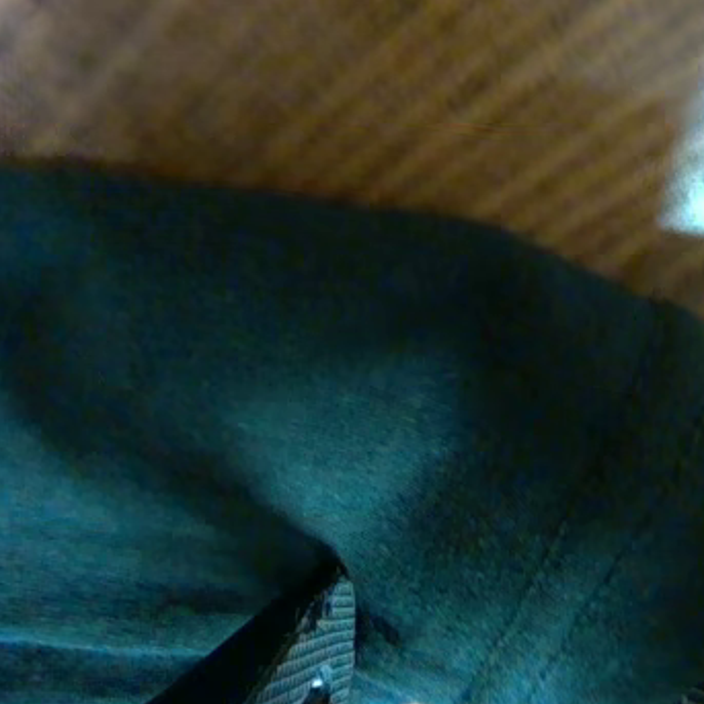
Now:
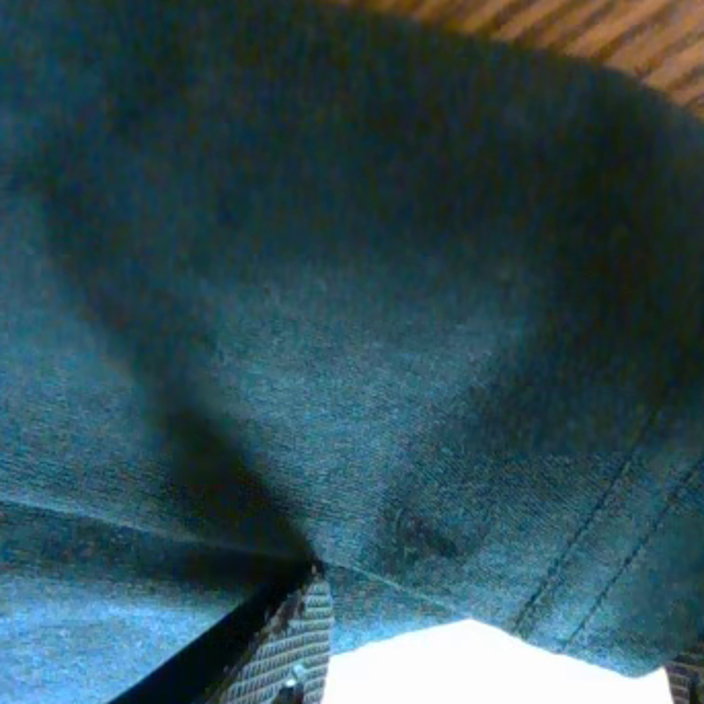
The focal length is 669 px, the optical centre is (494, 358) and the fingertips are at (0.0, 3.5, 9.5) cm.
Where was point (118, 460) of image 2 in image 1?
[67, 584]
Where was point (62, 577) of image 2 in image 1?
out of view
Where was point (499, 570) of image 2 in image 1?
[436, 661]
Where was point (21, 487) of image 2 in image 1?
out of view
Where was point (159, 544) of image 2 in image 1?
[108, 662]
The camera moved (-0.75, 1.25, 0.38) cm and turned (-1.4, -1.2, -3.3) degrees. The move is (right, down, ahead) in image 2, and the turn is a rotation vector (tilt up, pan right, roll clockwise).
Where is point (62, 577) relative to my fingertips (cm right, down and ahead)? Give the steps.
Match in image 1: out of view, so can't triangulate
Depth: about 8.9 cm
Right of the camera = (x - centre x) * depth / focal length = (62 - 494) * 8.9 / 669 = -5.7 cm
Down from the camera = (y - centre y) * depth / focal length = (577 - 358) * 8.9 / 669 = 2.9 cm
From the fingertips = (right, down, depth) - fingertips = (-5.7, 2.9, 8.9) - (0.0, 3.5, 9.5) = (-5.7, -0.6, -0.6) cm
Would the fingertips close on that exact spot? no
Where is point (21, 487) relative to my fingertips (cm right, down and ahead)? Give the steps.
Match in image 1: out of view, so can't triangulate
Depth: about 8.0 cm
Right of the camera = (x - centre x) * depth / focal length = (21 - 494) * 8.0 / 669 = -5.7 cm
Down from the camera = (y - centre y) * depth / focal length = (487 - 358) * 8.0 / 669 = 1.5 cm
From the fingertips = (right, down, depth) - fingertips = (-5.7, 1.5, 8.0) - (0.0, 3.5, 9.5) = (-5.7, -2.0, -1.5) cm
Would the fingertips close on that exact spot? no
